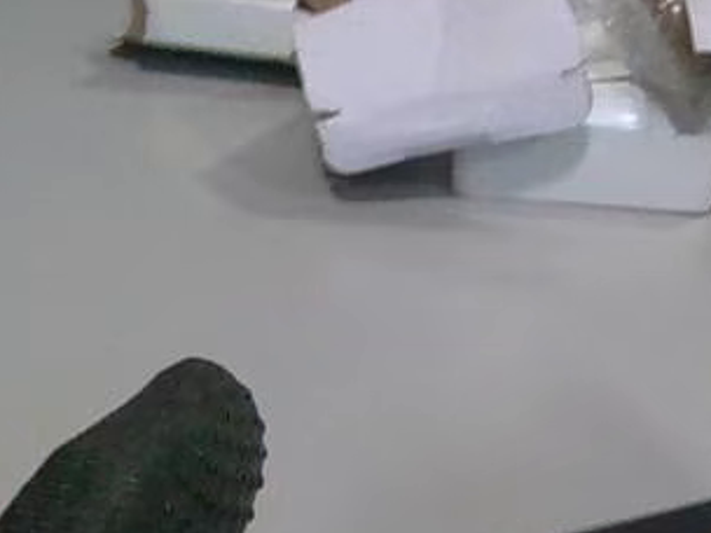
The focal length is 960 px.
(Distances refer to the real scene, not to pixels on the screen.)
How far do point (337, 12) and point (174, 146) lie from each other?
0.248 ft

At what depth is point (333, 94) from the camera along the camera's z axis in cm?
30.7

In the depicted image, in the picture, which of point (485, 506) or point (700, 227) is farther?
point (700, 227)

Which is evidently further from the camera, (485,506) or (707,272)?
(707,272)

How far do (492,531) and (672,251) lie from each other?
146 millimetres

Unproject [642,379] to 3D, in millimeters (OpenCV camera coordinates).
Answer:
(76, 30, 245)

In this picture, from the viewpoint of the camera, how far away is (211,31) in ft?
1.297

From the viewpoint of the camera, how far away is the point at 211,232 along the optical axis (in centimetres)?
29.8

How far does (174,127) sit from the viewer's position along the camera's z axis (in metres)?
0.364

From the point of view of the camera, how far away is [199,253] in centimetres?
28.7

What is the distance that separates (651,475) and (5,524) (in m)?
0.172

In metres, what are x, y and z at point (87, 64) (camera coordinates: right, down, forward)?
(-0.108, -0.083, 0.418)

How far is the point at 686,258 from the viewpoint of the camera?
0.301m

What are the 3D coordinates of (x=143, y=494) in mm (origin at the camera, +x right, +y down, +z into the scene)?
(-16, 17, 74)

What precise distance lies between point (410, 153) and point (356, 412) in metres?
0.108

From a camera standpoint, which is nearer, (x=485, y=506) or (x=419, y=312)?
(x=485, y=506)

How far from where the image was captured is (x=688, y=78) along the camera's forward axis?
0.337m

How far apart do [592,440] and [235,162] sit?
172 mm

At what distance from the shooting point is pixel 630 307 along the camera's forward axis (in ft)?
0.898

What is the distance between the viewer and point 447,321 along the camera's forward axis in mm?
263

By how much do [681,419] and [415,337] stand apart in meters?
0.073
